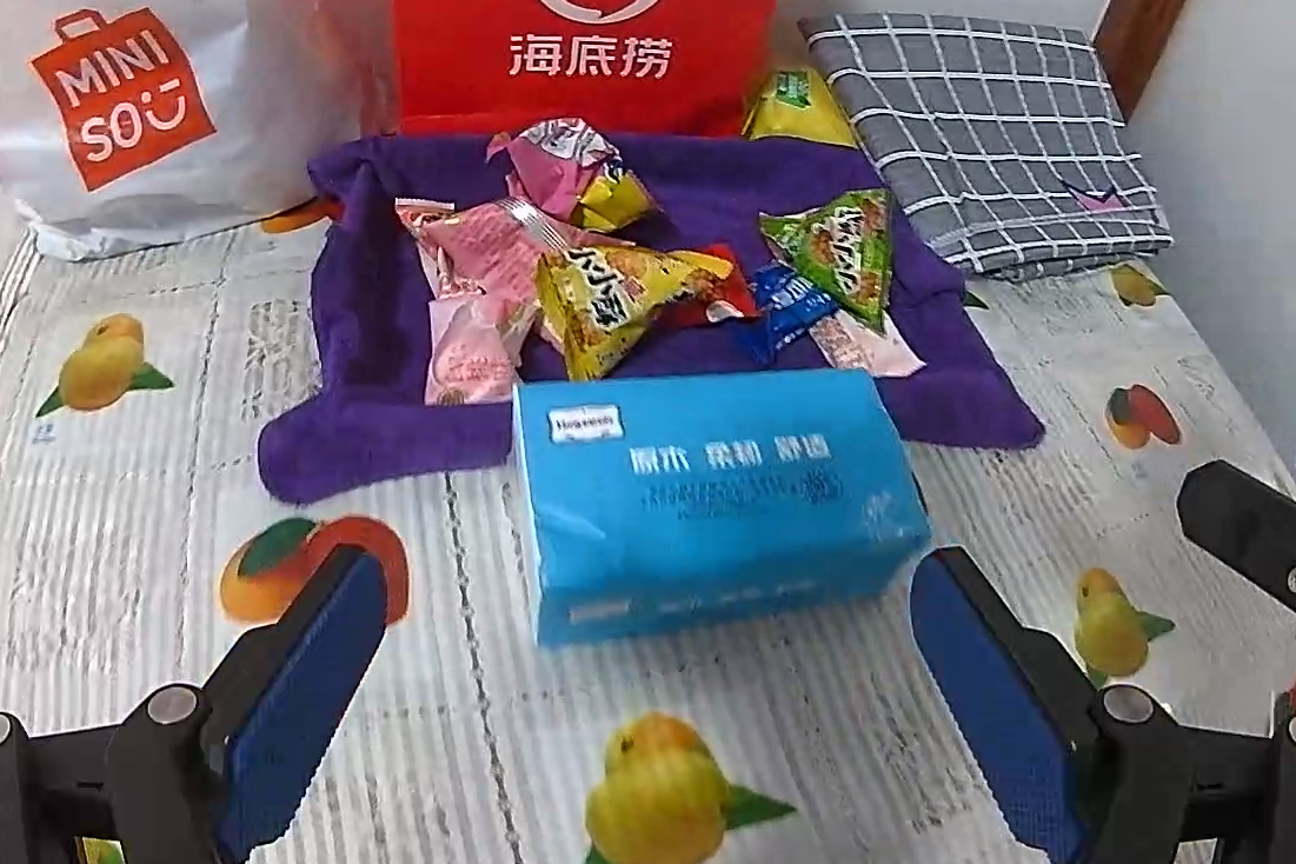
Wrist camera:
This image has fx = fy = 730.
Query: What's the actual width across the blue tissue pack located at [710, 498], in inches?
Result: About 3.8 inches
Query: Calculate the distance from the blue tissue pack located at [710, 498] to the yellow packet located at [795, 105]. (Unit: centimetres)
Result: About 33.3 centimetres
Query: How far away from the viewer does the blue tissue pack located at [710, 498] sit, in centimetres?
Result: About 25.3 centimetres
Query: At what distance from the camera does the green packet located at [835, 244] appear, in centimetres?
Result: About 37.1 centimetres
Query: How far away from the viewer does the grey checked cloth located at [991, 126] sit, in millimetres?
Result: About 518 millimetres
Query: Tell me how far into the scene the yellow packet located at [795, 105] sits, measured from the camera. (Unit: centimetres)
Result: About 48.2 centimetres
